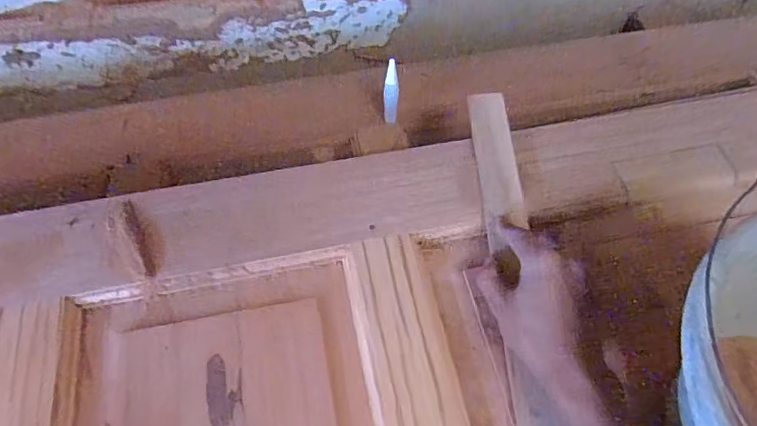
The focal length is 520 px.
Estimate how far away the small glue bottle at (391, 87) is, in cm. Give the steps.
Endpoints: (391, 58), (391, 124)
Real size ≈ 8.2 cm
Size in pixels = 124 - 58 = 66 px
Depth = focal length · real size / size in pixels = 520 · 8.2 / 66 = 64.6 cm
